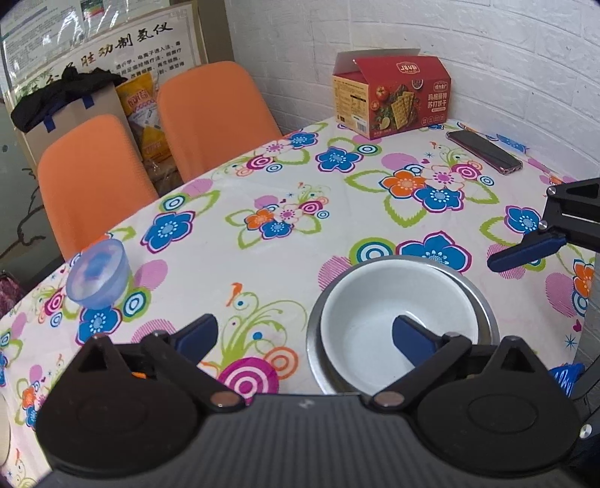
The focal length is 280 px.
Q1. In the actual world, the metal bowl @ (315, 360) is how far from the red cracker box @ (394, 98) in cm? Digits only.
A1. 46.1

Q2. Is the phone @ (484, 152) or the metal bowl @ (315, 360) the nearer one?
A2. metal bowl

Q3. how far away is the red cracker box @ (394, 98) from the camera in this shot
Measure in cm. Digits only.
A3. 43.8

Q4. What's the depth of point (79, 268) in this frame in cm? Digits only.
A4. 27.4

